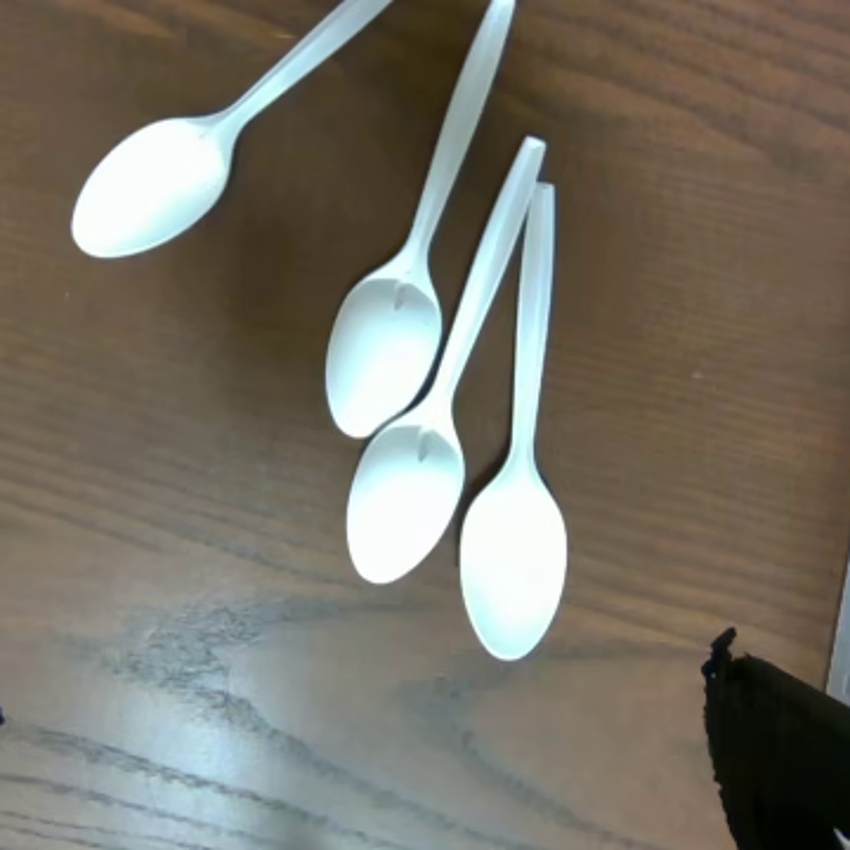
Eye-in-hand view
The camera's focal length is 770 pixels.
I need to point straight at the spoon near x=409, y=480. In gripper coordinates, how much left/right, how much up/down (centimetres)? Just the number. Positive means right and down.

(+2.4, +6.4)

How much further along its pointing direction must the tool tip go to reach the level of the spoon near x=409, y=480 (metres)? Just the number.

0.164

